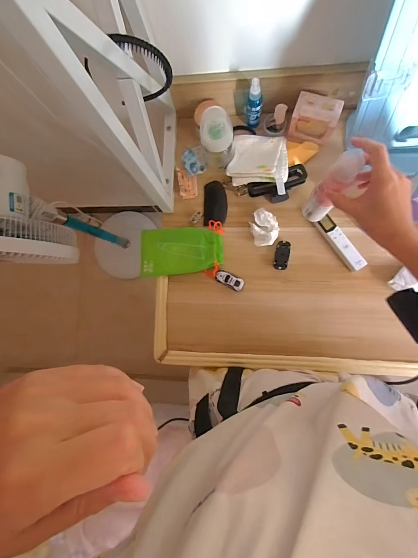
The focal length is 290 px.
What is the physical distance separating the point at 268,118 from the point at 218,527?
0.680 m

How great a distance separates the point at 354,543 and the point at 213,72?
70.0cm

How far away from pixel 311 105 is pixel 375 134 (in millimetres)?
157

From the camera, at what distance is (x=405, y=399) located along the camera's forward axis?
45.5 cm

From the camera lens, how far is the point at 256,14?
502 mm

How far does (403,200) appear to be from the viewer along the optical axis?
362mm

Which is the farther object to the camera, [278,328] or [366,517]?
[278,328]

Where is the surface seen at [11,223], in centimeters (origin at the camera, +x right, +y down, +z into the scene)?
(-46.4, -13.1, 68.1)

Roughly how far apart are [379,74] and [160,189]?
0.398 metres

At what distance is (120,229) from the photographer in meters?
1.297

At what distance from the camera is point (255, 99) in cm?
58.4

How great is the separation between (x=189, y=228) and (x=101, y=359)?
1.062 meters

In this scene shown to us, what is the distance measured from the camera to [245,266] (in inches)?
25.55

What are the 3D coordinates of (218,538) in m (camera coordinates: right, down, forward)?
(0.007, 0.183, 0.204)

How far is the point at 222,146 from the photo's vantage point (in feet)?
1.915

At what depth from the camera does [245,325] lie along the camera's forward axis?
0.653 metres

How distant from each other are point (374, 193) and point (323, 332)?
329 mm

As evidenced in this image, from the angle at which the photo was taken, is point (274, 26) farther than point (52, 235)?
No

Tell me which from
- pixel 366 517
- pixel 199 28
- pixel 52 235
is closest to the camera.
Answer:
pixel 366 517

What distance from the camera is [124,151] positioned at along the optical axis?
0.415 metres

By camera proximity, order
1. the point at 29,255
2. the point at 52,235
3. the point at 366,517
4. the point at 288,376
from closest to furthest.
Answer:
the point at 366,517 < the point at 288,376 < the point at 29,255 < the point at 52,235

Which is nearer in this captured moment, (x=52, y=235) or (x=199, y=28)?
(x=199, y=28)

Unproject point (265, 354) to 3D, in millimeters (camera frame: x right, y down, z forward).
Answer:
(124, 167, 640)
